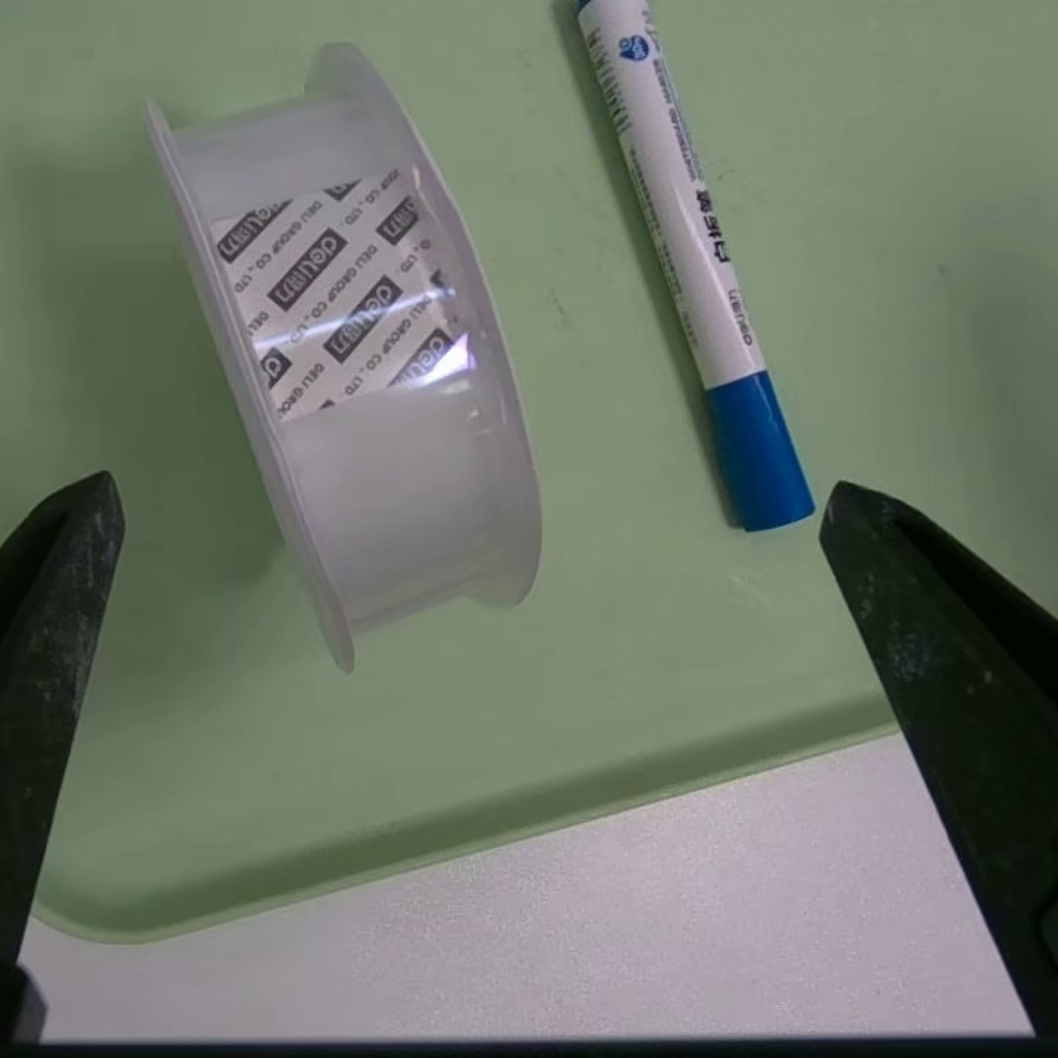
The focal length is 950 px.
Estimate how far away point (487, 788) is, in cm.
23.6
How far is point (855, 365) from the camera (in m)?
0.256
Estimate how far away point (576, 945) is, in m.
0.240
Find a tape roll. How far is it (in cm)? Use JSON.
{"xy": [356, 428], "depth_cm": 13.2}
